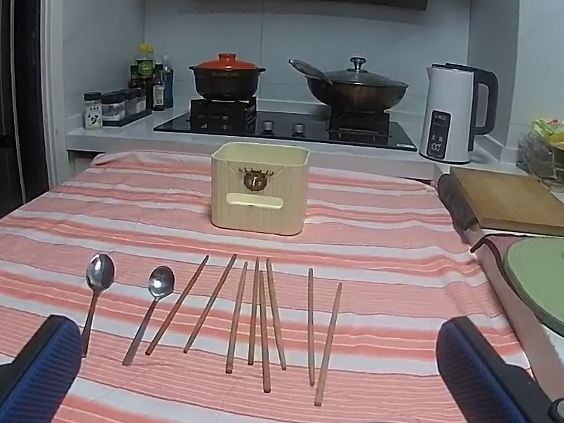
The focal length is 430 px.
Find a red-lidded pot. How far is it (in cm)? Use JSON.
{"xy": [227, 76], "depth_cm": 129.4}
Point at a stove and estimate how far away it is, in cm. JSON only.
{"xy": [215, 118], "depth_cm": 134.1}
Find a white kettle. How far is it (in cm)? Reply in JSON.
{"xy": [449, 133], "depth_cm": 98.1}
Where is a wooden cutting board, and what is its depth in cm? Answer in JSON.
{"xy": [515, 203], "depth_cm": 68.4}
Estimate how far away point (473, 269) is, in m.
0.597
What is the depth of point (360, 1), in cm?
145.2
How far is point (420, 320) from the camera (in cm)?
49.7
